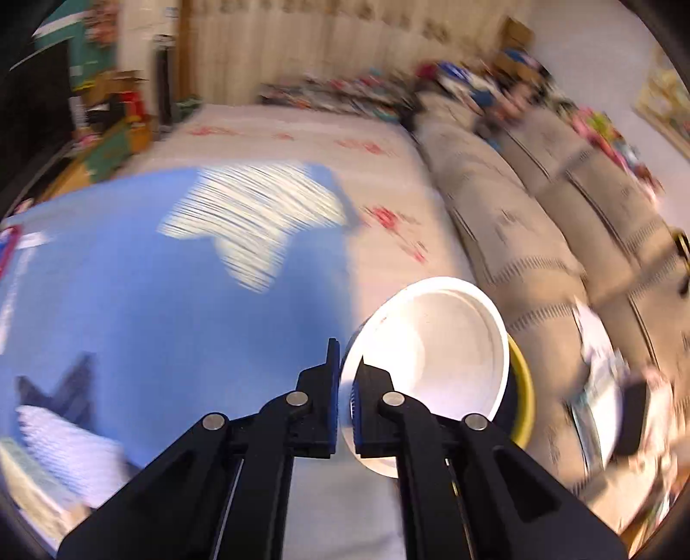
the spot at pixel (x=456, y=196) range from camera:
114 cm
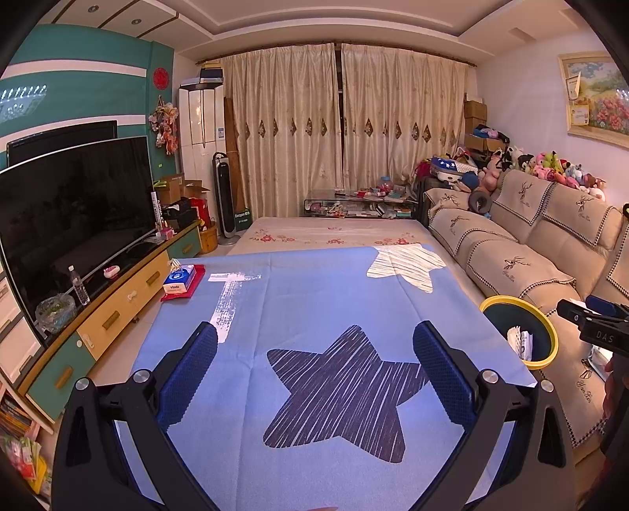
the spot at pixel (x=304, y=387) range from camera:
26 cm
